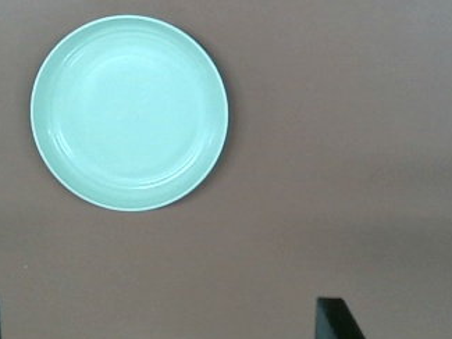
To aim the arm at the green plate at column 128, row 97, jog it 5.7 centimetres left and 3.0 centimetres up.
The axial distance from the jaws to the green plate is 39.9 centimetres.
